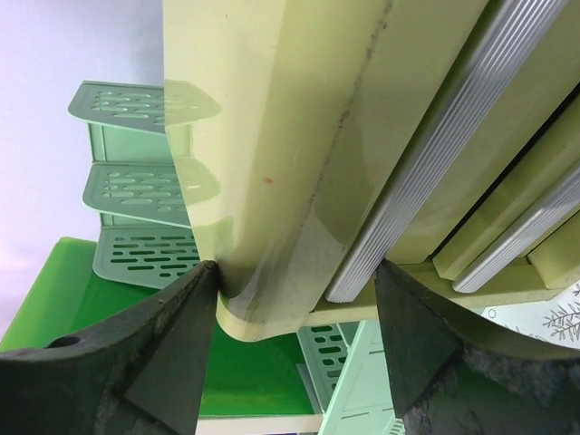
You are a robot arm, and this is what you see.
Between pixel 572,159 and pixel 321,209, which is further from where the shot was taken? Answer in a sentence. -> Comparing how far pixel 321,209 and pixel 572,159 are from the camera, the farther is pixel 572,159.
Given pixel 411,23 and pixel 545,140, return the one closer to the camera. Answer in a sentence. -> Measured from the camera, the closer of pixel 411,23 and pixel 545,140 is pixel 411,23.
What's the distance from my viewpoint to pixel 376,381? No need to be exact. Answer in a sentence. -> The estimated depth of pixel 376,381 from the camera is 11 inches.
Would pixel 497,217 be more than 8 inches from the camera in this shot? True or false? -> False.
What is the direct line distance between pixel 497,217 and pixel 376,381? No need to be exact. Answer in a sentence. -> From pixel 497,217 to pixel 376,381 it is 7 inches.
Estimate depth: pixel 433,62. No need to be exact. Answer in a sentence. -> Along the camera's viewing axis, pixel 433,62 is 3 inches out.
